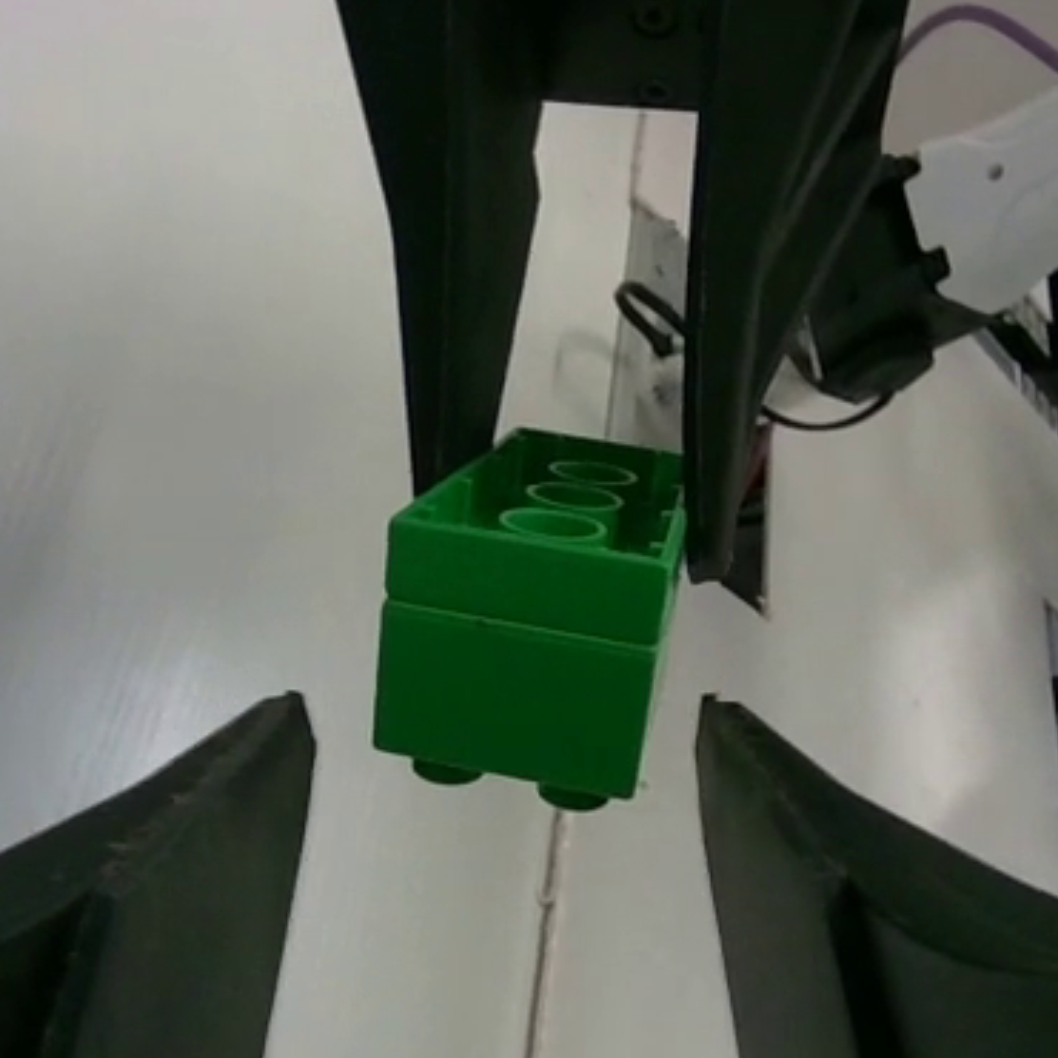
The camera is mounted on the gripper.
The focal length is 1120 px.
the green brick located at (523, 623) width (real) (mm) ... 31
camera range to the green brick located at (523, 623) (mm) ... 125
